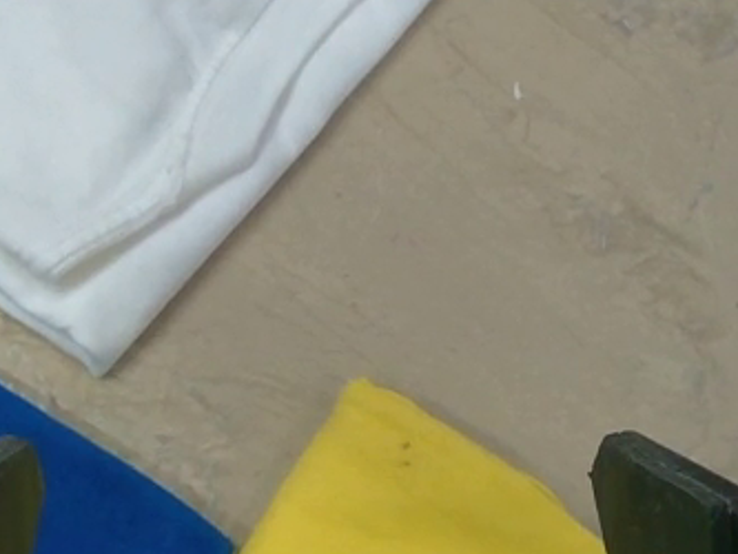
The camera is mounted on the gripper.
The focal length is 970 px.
For pixel <621, 284> and pixel <5, 158>, how much farther from the camera is the first? No need to be exact.
approx. 3 inches

What's the distance to pixel <200, 419> from the camera position? No need to be exact.
approx. 13 inches

Find the depth of pixel <111, 145>. No need to be exact.
approx. 13 inches

Checking: how far is pixel <196, 72> from my camera right now? No need to be exact.
approx. 14 inches

Distance from camera to pixel <404, 320>: does it exceed 30 inches? True or false?
false

How far off is pixel <116, 284> from whoever took this picture? No need to be exact.
approx. 12 inches

